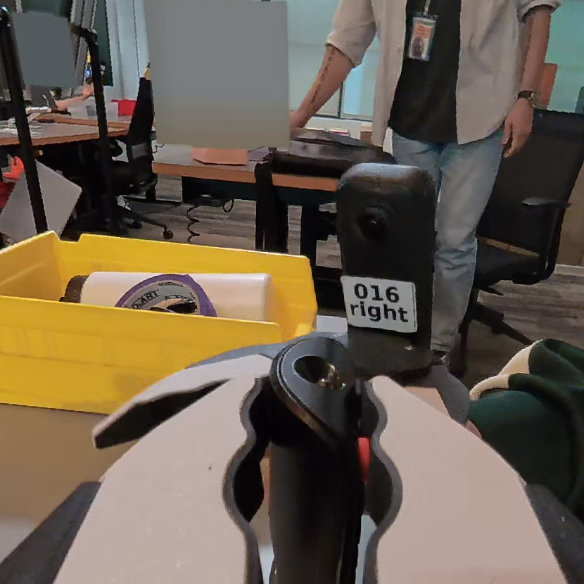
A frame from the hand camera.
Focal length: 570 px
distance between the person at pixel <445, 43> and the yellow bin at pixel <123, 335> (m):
1.667
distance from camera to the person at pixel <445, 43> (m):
1.838
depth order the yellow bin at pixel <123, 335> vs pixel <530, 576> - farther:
yellow bin at pixel <123, 335>
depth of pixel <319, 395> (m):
0.121
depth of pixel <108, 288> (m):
0.588
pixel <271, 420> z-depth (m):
0.124
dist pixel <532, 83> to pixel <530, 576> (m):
2.054
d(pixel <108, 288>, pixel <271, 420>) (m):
0.497
